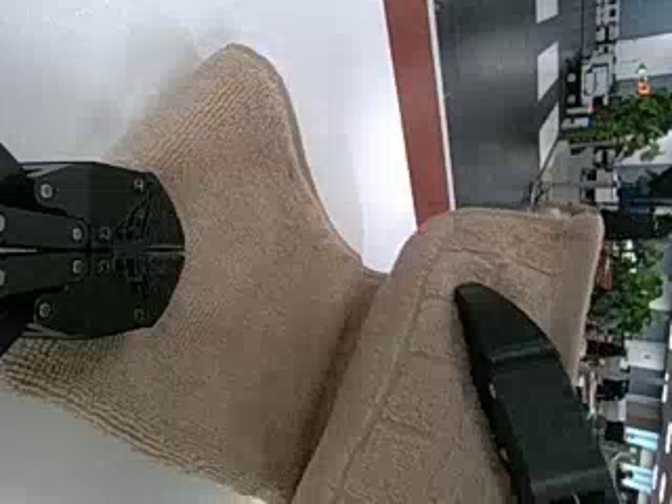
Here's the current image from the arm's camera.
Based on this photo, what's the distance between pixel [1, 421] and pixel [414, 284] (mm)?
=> 185
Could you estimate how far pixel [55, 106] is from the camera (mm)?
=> 184
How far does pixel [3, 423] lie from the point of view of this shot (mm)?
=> 184
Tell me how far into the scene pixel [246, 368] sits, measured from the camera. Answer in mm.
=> 244
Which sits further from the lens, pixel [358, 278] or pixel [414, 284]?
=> pixel [358, 278]
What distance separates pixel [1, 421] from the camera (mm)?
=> 184
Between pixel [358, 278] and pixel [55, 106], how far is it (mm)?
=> 186
